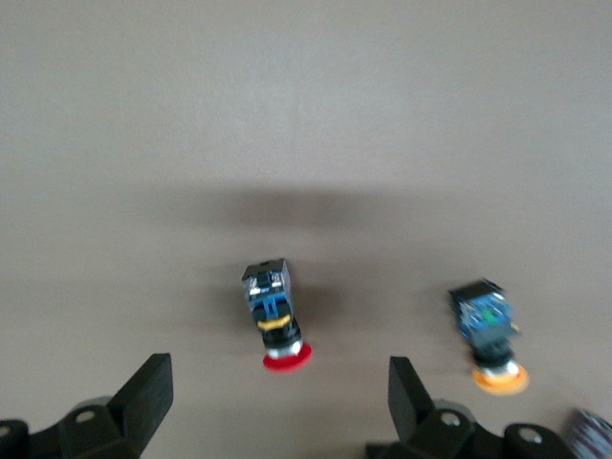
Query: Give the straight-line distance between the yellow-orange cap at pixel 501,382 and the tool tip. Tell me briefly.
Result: Something like 204mm.
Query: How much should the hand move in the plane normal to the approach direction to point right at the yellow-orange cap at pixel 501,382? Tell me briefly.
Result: It's 159mm right and 69mm down in the gripper's frame.
